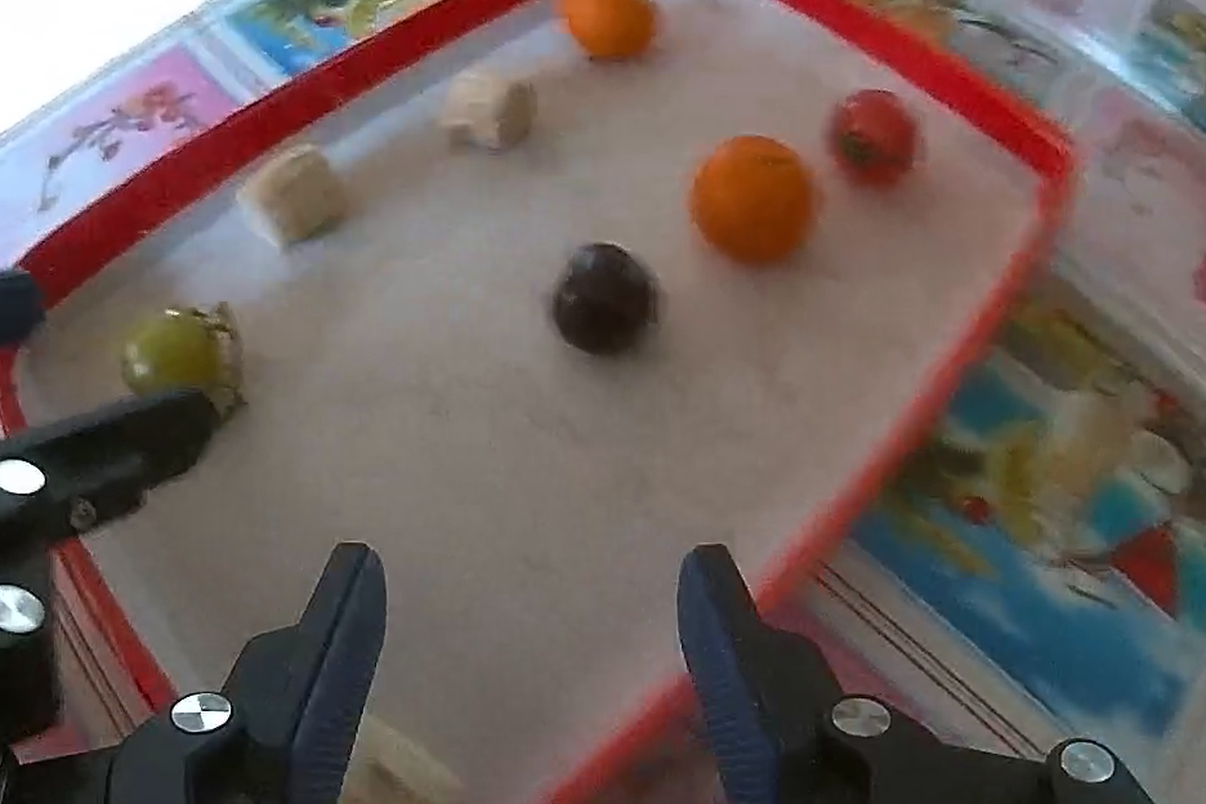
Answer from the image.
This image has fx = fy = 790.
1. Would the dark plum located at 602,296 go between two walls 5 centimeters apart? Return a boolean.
true
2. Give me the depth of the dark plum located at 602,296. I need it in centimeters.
It's 19.1 centimeters away.
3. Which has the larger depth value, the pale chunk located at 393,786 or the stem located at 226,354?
My answer is the stem.
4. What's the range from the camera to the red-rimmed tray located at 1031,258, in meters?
Estimated at 0.182 meters.
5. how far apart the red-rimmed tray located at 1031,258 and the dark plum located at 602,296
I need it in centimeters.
Roughly 11.9 centimeters in a straight line.
